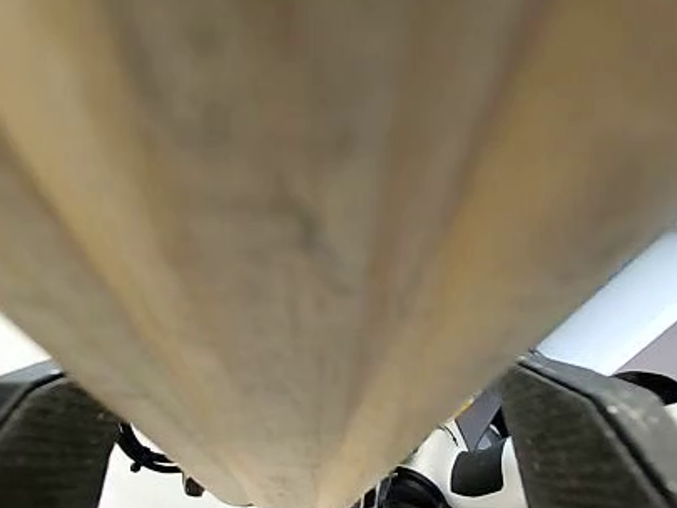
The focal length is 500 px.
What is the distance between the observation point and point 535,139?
3.6 cm

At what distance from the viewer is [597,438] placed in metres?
0.062

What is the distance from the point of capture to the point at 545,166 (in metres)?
0.037

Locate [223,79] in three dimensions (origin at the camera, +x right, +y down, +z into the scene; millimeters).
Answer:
(-7, -10, 32)

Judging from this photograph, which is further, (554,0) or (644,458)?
(644,458)

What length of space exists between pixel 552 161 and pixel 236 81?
2.2cm

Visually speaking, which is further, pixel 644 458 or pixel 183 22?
pixel 644 458

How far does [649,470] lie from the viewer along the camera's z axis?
0.180 ft

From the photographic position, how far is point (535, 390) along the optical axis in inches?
3.05

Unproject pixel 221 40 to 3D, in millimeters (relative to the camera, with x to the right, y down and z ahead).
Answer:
(-7, -12, 31)

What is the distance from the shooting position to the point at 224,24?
31 mm

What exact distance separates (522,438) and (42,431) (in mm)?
73

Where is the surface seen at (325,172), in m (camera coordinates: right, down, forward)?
(-0.001, -0.005, 0.036)

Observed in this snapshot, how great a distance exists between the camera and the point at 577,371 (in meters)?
0.074

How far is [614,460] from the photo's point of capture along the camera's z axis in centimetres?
5.9

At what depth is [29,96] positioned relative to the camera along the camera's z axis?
34 mm

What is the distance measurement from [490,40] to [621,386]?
0.182 feet
